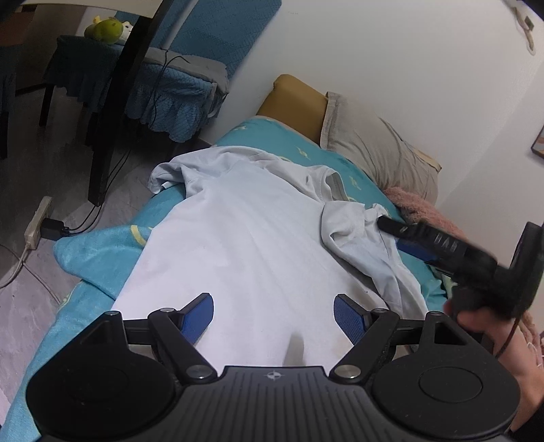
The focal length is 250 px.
Which is the more faraway one, the dark table leg @ 115,112 or the grey pillow @ 377,153?
a) the grey pillow
b) the dark table leg
a) the grey pillow
For this image, determine the depth of the point at 136,71.
a) 107 mm
b) 890 mm
c) 440 mm
d) 217 mm
c) 440 mm
please estimate depth for the point at 150,232
a) 211 mm
b) 403 mm
a) 211 mm
whether the tan cushion @ 295,101 is farther from the viewer than the white T-shirt @ 245,245
a) No
b) Yes
b) Yes
which one closer to camera, the pink blanket @ 418,207 or the blue-covered chair @ 177,85?
a) the blue-covered chair
b) the pink blanket
a) the blue-covered chair
What distance is the point at 117,90 from the camera at?
a) 447 mm
b) 951 mm
a) 447 mm
Estimate depth: the point at 393,201.
a) 2438 mm
b) 1509 mm
c) 934 mm
d) 578 mm
c) 934 mm
I'm checking: the point at 334,274 further than 150 mm from the camera?
a) Yes
b) No
a) Yes
